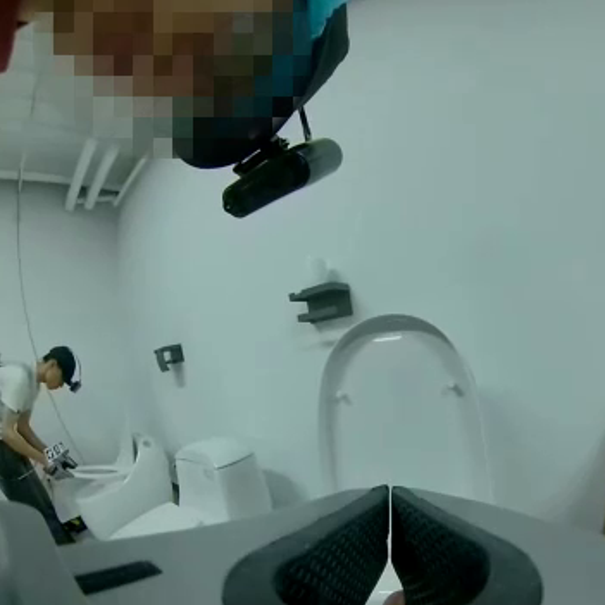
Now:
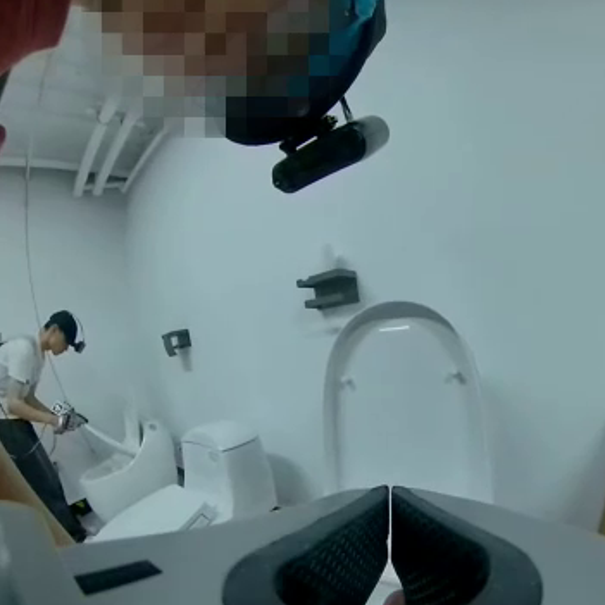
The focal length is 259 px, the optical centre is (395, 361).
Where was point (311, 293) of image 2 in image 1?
[303, 307]
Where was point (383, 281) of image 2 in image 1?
[376, 293]
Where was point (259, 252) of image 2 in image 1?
[251, 266]
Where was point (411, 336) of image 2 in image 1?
[405, 348]
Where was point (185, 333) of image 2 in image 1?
[177, 348]
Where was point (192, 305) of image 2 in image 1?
[184, 320]
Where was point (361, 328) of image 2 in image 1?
[355, 341]
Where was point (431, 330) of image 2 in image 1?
[427, 342]
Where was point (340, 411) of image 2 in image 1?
[336, 426]
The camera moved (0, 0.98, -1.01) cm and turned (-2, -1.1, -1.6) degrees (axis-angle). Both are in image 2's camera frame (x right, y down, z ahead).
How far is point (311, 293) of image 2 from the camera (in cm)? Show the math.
Same point in image 1: (303, 307)
Lens distortion: small
With the camera's turn undone = (303, 307) rotated by (2, 1.1, 1.6) degrees = (310, 295)
Parallax in y = 295 - 293 = 2 px, too small to triangulate
Depth by eye ≈ 84.2 cm
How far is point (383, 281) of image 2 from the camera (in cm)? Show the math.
Same point in image 1: (376, 293)
Lens distortion: small
With the camera's turn undone = (376, 293) rotated by (2, 1.1, 1.6) degrees = (383, 283)
Parallax in y = 283 - 281 = 2 px, too small to triangulate
Depth by eye ≈ 73.9 cm
